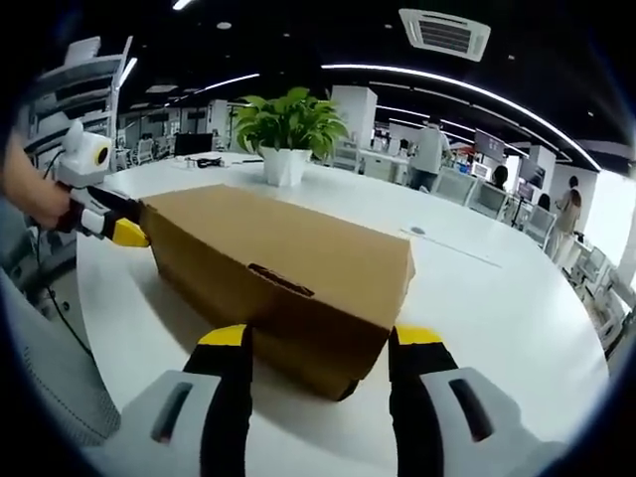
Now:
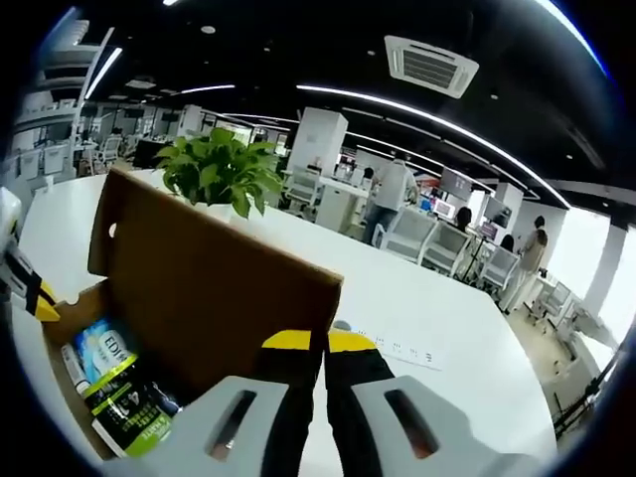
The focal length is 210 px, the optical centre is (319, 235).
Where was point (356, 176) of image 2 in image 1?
[393, 147]
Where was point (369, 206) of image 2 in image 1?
[409, 172]
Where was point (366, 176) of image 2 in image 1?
[402, 146]
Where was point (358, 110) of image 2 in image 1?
[385, 83]
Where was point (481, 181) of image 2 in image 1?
[514, 145]
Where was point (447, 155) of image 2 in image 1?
[478, 121]
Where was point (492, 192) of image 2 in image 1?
[525, 156]
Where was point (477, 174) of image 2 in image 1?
[509, 139]
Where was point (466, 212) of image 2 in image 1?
[502, 170]
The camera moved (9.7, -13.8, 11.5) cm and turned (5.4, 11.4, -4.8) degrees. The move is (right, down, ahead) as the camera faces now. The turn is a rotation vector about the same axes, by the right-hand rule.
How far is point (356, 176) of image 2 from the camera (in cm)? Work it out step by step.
Match in image 1: (393, 147)
Lens distortion: too large to triangulate
Depth: about 530.0 cm
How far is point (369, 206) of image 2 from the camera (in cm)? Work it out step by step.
Match in image 1: (409, 172)
Lens distortion: too large to triangulate
Depth: about 267.4 cm
